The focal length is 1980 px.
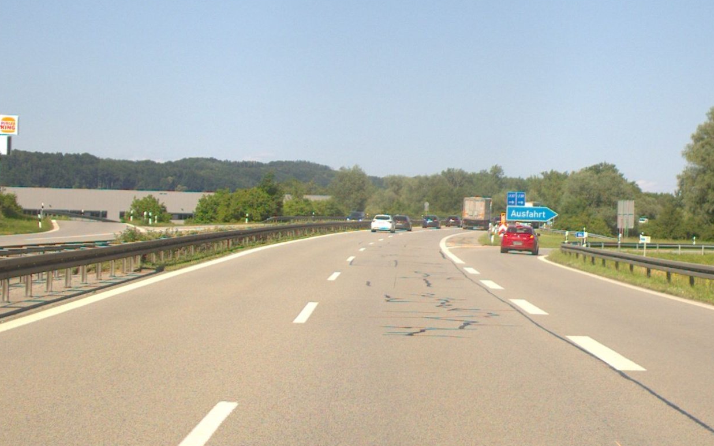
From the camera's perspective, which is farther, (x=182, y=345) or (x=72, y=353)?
(x=182, y=345)

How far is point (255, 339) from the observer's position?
77.3 ft

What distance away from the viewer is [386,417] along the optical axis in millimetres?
14963

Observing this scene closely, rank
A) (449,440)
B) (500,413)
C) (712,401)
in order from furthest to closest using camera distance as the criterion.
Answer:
(712,401)
(500,413)
(449,440)

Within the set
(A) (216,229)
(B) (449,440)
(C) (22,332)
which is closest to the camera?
(B) (449,440)

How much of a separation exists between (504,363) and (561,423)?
5.78m

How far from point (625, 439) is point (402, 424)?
5.64 ft

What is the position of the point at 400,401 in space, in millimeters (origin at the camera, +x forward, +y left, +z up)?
(16155, -352, -1447)

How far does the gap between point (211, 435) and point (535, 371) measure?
6632mm

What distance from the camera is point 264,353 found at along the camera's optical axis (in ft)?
69.7

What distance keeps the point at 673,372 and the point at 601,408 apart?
422 cm

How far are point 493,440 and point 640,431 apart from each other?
1.31m

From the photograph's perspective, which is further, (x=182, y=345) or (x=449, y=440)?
(x=182, y=345)

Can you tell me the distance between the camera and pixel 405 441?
1339 centimetres

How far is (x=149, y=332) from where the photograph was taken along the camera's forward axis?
24.3 m

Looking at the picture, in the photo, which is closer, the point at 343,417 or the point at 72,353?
the point at 343,417

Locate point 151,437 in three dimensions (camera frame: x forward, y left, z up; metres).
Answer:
(13.36, 1.38, -1.43)

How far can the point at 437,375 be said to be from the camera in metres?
18.7

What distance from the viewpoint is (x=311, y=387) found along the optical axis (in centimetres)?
1732

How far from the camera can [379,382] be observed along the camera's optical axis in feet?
58.9

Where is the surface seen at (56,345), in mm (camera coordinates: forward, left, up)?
(21788, 3299, -1343)

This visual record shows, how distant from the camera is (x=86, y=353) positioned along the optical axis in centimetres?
2068

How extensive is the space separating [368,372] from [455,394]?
2391 mm
